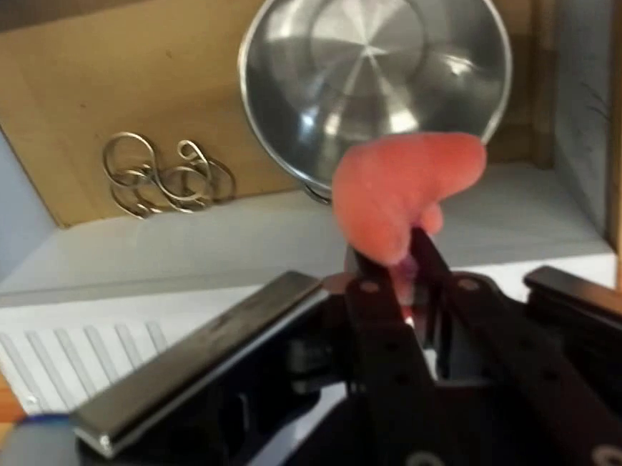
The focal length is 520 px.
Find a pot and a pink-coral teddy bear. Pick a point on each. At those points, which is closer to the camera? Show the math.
Pot: pixel (363, 52), depth ≈ 25.8 cm
Pink-coral teddy bear: pixel (401, 180), depth ≈ 15.1 cm
Compare the depths: 15.1 < 25.8
Answer: pink-coral teddy bear
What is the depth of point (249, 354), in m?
0.101
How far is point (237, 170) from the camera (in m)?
0.326
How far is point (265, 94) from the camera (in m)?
0.254
